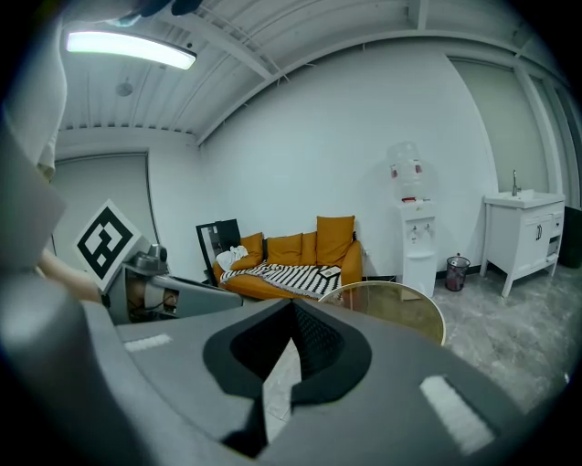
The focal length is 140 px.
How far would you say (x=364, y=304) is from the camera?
0.74 meters

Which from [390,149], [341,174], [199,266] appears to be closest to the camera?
[390,149]

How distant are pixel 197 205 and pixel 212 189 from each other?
395mm

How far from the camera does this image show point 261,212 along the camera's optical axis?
182.4 centimetres

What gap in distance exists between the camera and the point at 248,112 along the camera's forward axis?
5.148 ft

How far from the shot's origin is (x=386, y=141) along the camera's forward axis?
3.070ft

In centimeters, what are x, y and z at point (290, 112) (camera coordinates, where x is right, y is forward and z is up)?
(-1.3, 130.3, 140.3)

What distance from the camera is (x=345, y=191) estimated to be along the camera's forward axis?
124.0 centimetres

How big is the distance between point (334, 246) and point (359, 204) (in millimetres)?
462

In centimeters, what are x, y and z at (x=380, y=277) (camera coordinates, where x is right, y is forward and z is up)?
(91.3, 123.1, -45.6)

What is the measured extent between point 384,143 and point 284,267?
1.50m

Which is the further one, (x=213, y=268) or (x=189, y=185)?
(x=189, y=185)

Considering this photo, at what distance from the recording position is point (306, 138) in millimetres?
1298

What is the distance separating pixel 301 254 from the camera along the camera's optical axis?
1.42m

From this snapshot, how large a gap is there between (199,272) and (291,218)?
6.271ft

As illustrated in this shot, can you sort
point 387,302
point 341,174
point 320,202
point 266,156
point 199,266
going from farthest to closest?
point 199,266 → point 266,156 → point 320,202 → point 341,174 → point 387,302

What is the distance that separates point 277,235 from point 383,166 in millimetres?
1394

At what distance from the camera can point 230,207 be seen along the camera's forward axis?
7.028 feet

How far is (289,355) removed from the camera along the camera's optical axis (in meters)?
0.75

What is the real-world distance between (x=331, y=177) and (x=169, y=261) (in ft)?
8.43

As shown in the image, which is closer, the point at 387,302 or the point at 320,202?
the point at 387,302

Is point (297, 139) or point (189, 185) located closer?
point (297, 139)

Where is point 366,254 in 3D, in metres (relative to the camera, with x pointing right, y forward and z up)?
(0.755, 1.266, -0.216)
